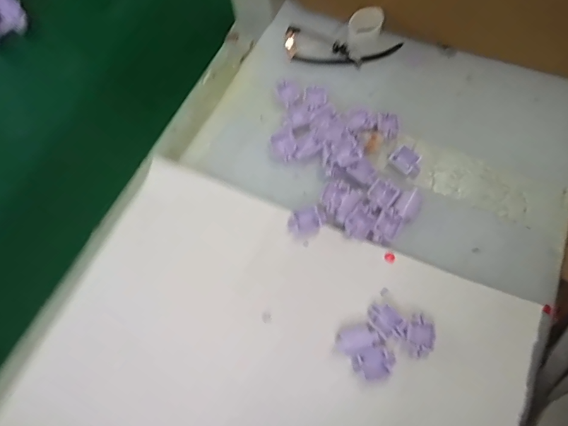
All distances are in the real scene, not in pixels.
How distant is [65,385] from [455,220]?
0.32m

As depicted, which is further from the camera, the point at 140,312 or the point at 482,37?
the point at 482,37

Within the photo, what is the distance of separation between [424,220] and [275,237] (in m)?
0.12

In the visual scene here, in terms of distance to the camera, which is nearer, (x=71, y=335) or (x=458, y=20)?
(x=71, y=335)

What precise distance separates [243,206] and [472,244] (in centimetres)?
18.2

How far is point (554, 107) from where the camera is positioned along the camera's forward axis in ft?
1.10

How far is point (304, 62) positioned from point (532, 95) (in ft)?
0.67

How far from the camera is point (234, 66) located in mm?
380

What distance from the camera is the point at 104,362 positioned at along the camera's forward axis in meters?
0.30

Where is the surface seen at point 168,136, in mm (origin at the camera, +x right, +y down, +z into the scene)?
(-99, -65, 343)

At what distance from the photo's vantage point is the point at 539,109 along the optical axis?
0.34 metres

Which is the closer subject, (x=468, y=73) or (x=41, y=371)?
(x=41, y=371)

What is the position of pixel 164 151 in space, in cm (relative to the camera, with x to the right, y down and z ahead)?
(-10.1, -5.2, 34.0)

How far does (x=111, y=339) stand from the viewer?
0.30 metres

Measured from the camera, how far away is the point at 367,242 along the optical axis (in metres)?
0.29

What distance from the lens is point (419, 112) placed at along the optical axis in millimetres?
341

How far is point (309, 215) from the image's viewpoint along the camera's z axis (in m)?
0.30

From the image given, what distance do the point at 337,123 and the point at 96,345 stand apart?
0.26m

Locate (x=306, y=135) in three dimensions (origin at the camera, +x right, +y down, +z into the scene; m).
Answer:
(0.019, -0.064, 0.325)

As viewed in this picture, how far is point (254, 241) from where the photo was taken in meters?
0.32

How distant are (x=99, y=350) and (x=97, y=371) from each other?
0.048ft
